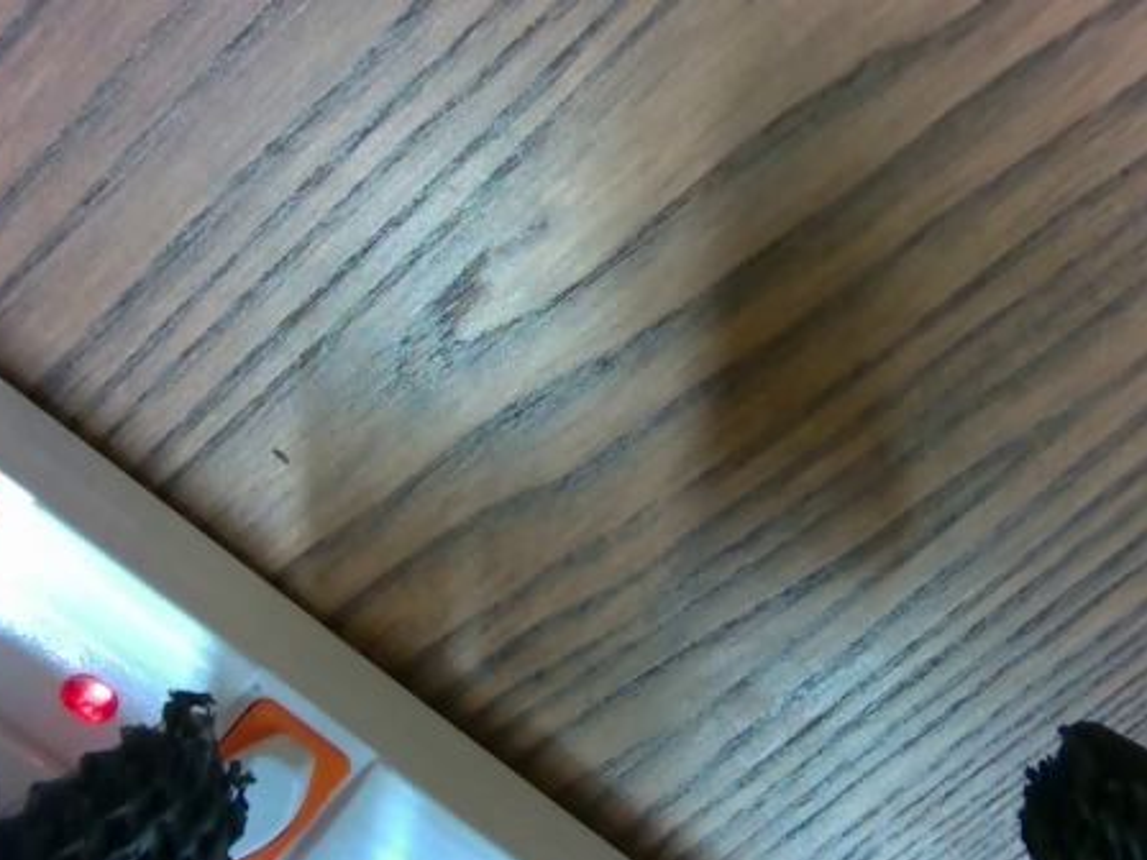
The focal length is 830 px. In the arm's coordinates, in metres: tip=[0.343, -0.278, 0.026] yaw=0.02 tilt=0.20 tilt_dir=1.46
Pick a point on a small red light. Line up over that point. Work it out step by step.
Small red light: pixel (85, 692)
Spot straight below the gripper: (644, 642)
Error right in the image ≈ -0.069 m
Error up in the image ≈ 0.004 m
Image right, in the arm's axes = (cos(yaw), sin(yaw)) = (cos(0.02), sin(0.02)) = (1.000, 0.020)
Image up, in the arm's axes = (-sin(yaw), cos(yaw)) = (-0.020, 1.000)
Move = error right × image right + error up × image up = -0.069 × (1.000, 0.020) + 0.004 × (-0.020, 1.000) = (-0.069, 0.003) m
New position = tip + move = (0.343, -0.278) + (-0.069, 0.003) = (0.274, -0.275) m
Length of the move = √((-0.069)² + 0.003²) = 0.069 m
Lined up already (within 0.02 m)? 0.069 ≥ 0.02, so no
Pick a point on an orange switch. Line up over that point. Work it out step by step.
Orange switch: pixel (267, 728)
Spot straight below the gripper: (644, 642)
Error right in the image ≈ -0.048 m
Error up in the image ≈ -0.003 m
Image right, in the arm's axes = (cos(yaw), sin(yaw)) = (cos(0.02), sin(0.02)) = (1.000, 0.020)
Image up, in the arm's axes = (-sin(yaw), cos(yaw)) = (-0.020, 1.000)
Move = error right × image right + error up × image up = -0.048 × (1.000, 0.020) + (-0.003) × (-0.020, 1.000) = (-0.048, -0.004) m
New position = tip + move = (0.343, -0.278) + (-0.048, -0.004) = (0.295, -0.282) m
Length of the move = √((-0.048)² + (-0.004)²) = 0.048 m
Lined up already (within 0.02 m)? 0.048 ≥ 0.02, so no
